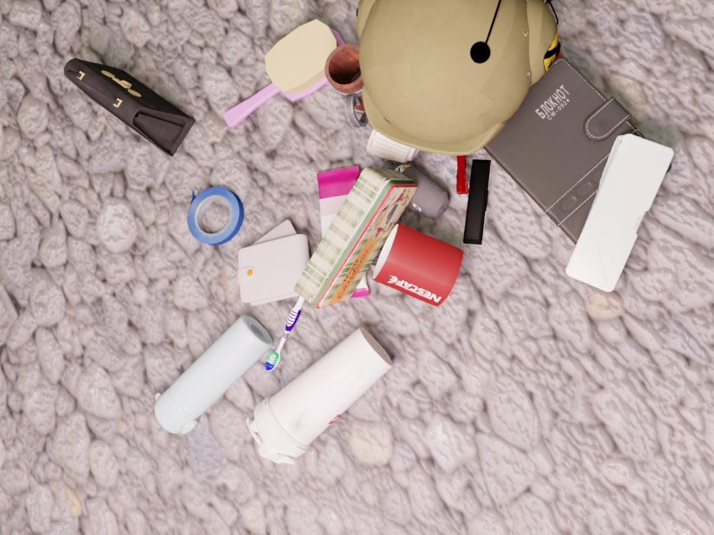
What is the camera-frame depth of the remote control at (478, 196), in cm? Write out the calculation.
Edge pixels: (481, 159), (472, 244)
True span across the line of sight ≈ 12.1 cm
Span in the image = sqrt((481 - 472)^2 + (244 - 159)^2) = 85 px
Focal length ≈ 800 px
Depth = focal length * true span / span in the image = 800 * 12.1 / 85 = 113.9 cm
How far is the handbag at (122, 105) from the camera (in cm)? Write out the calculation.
Edge pixels: (70, 59), (184, 139)
True span across the line of sight ≈ 21.9 cm
Span in the image = sqrt((184 - 70)^2 + (139 - 59)^2) = 139 px
Depth = focal length * true span / span in the image = 800 * 21.9 / 139 = 126.0 cm
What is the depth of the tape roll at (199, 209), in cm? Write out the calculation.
Edge pixels: (215, 185), (215, 245)
True span across the line of sight ≈ 9.5 cm
Span in the image = 245 - 185 = 60 px
Depth = focal length * true span / span in the image = 800 * 9.5 / 60 = 126.7 cm
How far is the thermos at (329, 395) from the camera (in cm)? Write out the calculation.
Edge pixels: (258, 452), (375, 338)
True span across the line of sight ≈ 23.0 cm
Span in the image = sqrt((375 - 258)^2 + (452 - 338)^2) = 163 px
Depth = focal length * true span / span in the image = 800 * 23.0 / 163 = 112.9 cm
